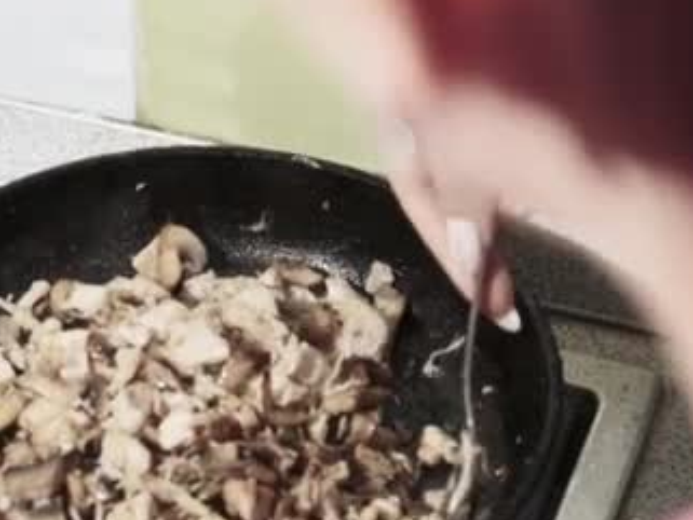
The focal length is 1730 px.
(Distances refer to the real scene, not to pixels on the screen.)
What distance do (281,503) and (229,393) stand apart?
0.07 meters

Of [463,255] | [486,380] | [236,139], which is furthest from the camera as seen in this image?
[236,139]

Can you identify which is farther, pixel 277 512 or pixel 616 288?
pixel 616 288

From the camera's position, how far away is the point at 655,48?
0.90ft

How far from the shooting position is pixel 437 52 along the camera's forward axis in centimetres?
30

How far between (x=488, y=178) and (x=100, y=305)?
531mm

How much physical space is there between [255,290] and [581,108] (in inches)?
21.5

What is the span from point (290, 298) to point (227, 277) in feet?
0.16

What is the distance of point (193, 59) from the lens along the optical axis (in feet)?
2.99

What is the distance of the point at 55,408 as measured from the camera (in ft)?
2.55

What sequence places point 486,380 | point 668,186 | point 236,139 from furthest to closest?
point 236,139 → point 486,380 → point 668,186

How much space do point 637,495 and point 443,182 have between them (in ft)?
1.53

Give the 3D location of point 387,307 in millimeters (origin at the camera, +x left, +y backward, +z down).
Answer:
(-20, -839, 23)

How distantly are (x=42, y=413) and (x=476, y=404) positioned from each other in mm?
198

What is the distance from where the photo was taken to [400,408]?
83cm

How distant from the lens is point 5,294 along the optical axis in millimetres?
855

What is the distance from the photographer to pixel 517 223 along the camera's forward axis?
854 millimetres

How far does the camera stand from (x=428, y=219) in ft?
2.11

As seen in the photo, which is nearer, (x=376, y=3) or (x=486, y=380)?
(x=376, y=3)

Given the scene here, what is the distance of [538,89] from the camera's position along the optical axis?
0.29m

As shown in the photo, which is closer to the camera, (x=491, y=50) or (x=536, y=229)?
(x=491, y=50)

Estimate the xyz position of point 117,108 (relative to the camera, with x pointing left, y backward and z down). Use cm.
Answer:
(13, -96, -8)

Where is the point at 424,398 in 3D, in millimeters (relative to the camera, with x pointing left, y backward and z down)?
(-37, -832, 67)
